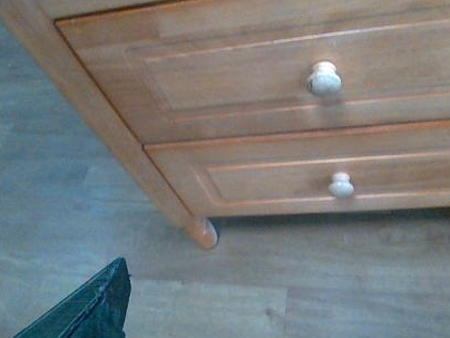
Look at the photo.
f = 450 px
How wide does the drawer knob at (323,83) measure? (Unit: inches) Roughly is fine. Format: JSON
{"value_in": 1}

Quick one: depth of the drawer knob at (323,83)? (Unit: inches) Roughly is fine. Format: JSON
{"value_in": 13}

